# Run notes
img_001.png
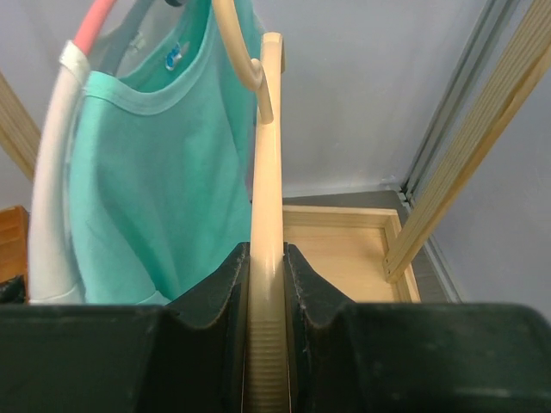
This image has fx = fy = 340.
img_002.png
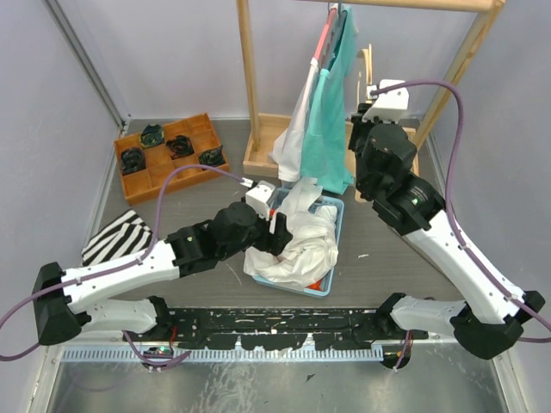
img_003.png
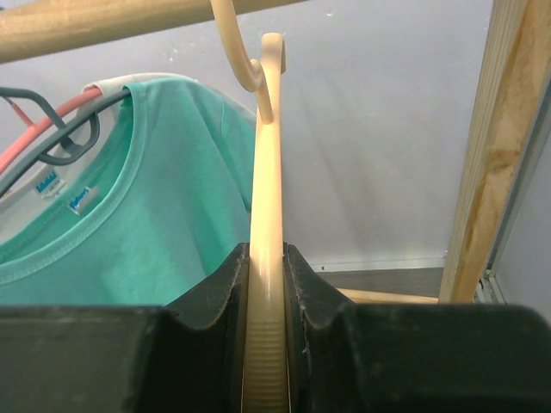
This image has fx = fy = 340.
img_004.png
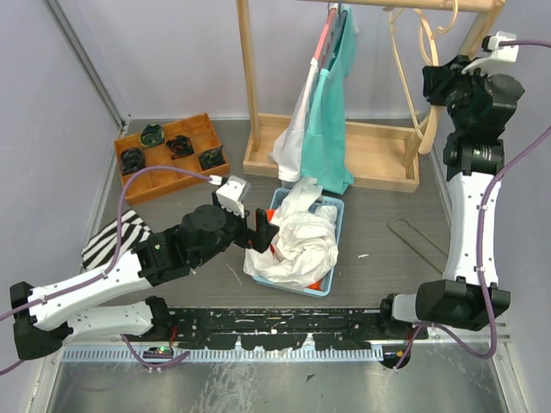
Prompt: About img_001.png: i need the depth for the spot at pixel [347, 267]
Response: The spot at pixel [347, 267] is at a depth of 63.9 cm.

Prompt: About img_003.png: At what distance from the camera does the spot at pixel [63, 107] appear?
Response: Relative to the camera, the spot at pixel [63, 107] sits at a depth of 27.2 cm.

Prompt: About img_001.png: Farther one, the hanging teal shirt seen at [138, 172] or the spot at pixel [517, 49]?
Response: Of the hanging teal shirt seen at [138, 172] and the spot at pixel [517, 49], the one with the larger depth is the spot at pixel [517, 49].

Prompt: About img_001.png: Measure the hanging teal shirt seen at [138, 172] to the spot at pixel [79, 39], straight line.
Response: The distance of the hanging teal shirt seen at [138, 172] from the spot at pixel [79, 39] is about 8.5 cm.

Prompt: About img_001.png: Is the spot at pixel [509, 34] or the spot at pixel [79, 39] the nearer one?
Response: The nearer to the camera, of the spot at pixel [509, 34] and the spot at pixel [79, 39], is the spot at pixel [79, 39].

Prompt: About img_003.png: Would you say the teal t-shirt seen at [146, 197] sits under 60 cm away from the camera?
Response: Yes

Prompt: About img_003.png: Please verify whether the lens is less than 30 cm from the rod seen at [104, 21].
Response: Yes

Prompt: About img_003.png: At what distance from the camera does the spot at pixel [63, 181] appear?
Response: The camera sees the spot at pixel [63, 181] at a depth of 29.2 cm.

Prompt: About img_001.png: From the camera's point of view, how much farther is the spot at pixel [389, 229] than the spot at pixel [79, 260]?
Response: The depth of the spot at pixel [389, 229] exceeds that of the spot at pixel [79, 260] by 47.3 cm.

